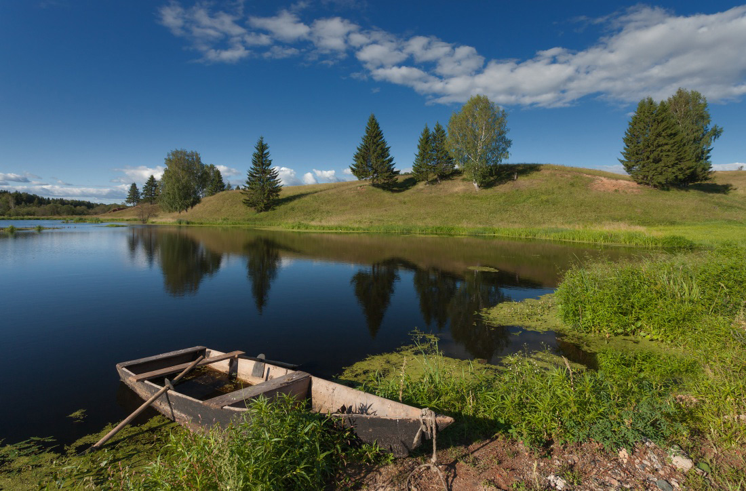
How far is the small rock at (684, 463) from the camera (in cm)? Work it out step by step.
Edges: (671, 458), (693, 466)
Actual size ≈ 31.2 cm
Size in pixels = √((693 − 671)² + (466 − 458)²) = 23 px
Focal length ≈ 350 px
Depth = focal length × actual size / size in pixels = 350 × 31.2 / 23 = 474.8 cm
